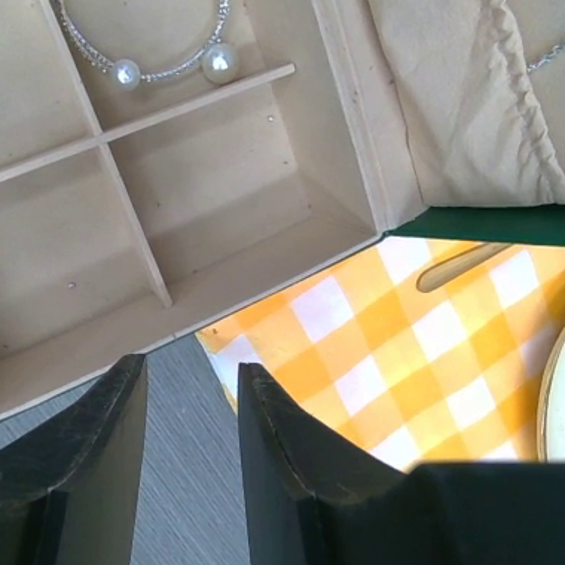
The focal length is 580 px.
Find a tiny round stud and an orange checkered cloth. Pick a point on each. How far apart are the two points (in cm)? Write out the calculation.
Tiny round stud: at (219, 63), depth ≈ 23.5 cm
Orange checkered cloth: at (417, 375), depth ≈ 31.3 cm
Difference across the image ≈ 17.4 cm
Depth difference = 31.3 − 23.5 = 7.8 cm
Total distance = √(difference across the image² + depth difference²) = √(17.4² + 7.8²) = 19.1 cm
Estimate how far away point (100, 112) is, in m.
0.23
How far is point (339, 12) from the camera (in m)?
0.19
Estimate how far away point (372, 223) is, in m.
0.22
